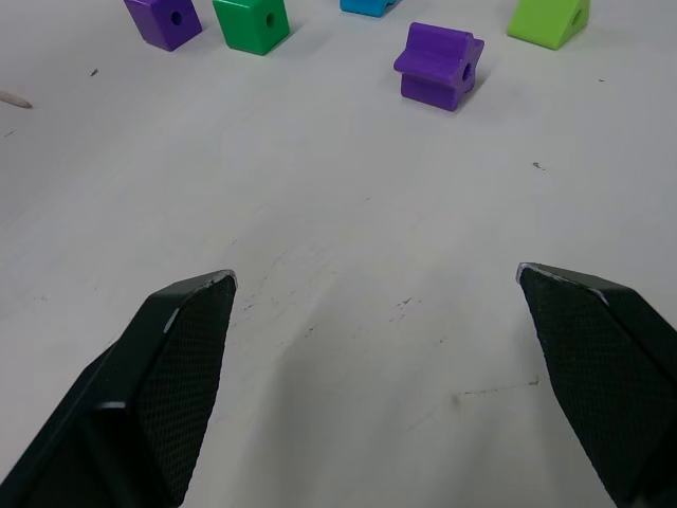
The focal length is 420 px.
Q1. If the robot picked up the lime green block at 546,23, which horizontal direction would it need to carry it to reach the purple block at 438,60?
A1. left

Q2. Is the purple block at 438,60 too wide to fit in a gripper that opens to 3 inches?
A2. No.

